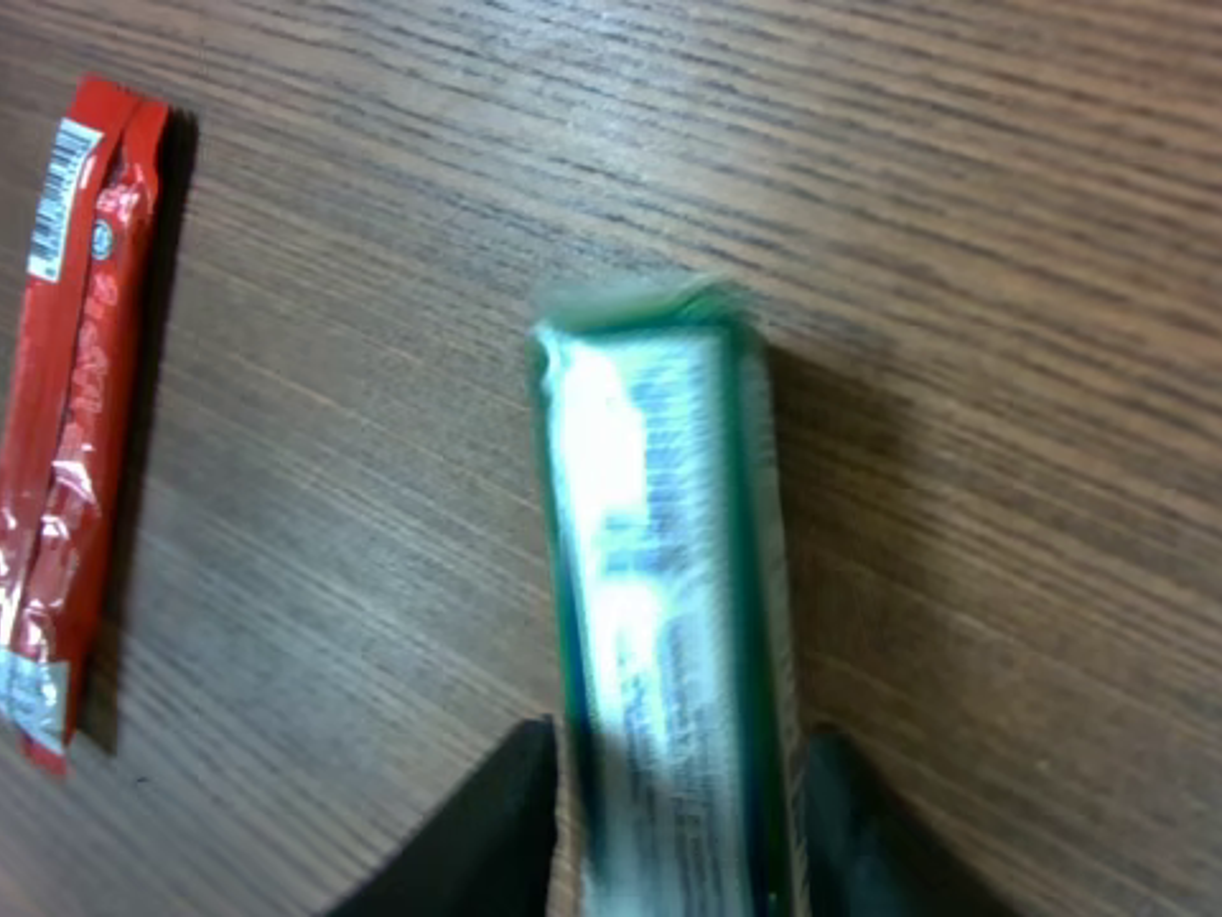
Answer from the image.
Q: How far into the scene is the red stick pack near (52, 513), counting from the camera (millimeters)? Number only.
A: 178
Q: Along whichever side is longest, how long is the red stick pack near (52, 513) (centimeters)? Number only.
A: 14.3
